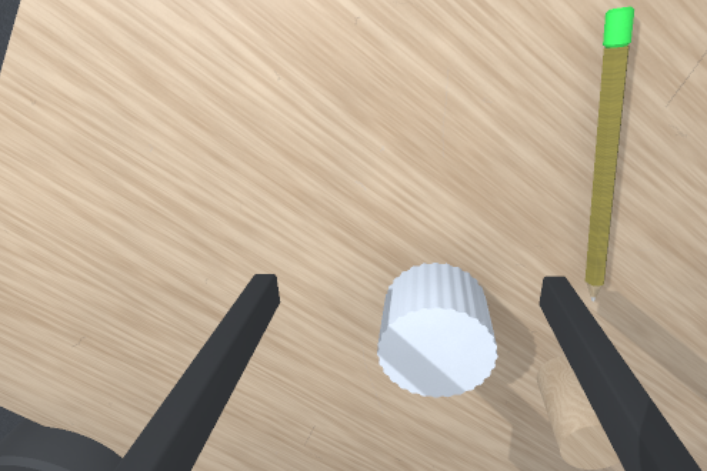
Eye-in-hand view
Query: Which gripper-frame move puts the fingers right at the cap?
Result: 1.0 cm right, 3.1 cm down and 1.7 cm forward.
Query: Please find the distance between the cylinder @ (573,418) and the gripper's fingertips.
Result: Roughly 10.1 cm.
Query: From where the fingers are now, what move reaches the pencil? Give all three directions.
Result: 6.9 cm right, 3.8 cm up and 3.3 cm forward.
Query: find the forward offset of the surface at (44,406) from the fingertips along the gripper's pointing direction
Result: Roughly 5.8 cm.
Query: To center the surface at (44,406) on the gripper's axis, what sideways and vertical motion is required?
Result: 21.1 cm left and 12.3 cm down.
